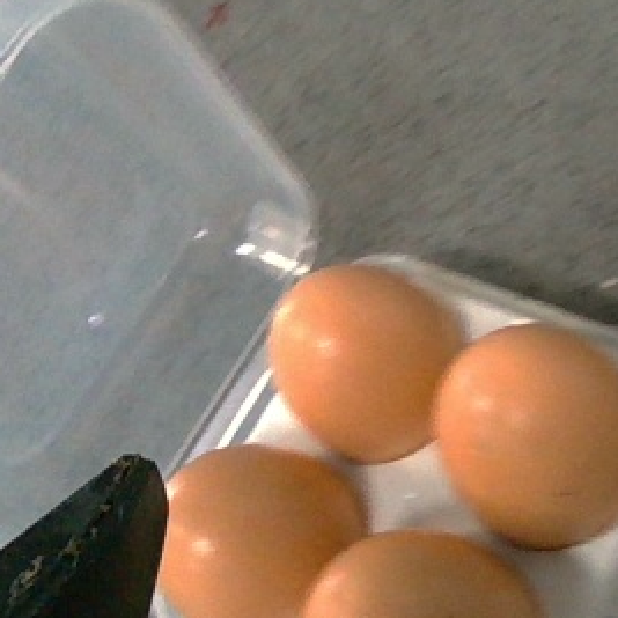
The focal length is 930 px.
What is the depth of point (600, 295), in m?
0.236
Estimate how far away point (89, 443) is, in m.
0.224
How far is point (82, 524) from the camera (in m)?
0.085
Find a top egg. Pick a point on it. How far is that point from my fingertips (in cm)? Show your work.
Where the fingertips would meet: pixel (516, 482), depth ≈ 10.0 cm
Top egg: pixel (362, 346), depth ≈ 19.6 cm
Forward = object depth − fingertip depth = 19.6 − 10.0 = 9.6 cm
Right of the fingertips ≈ -2.5 cm
Down from the fingertips ≈ -0.8 cm
Total distance = √(forward² + right² + down²) = √(9.6² + (-2.5)² + (-0.8)²) = 10.0 cm
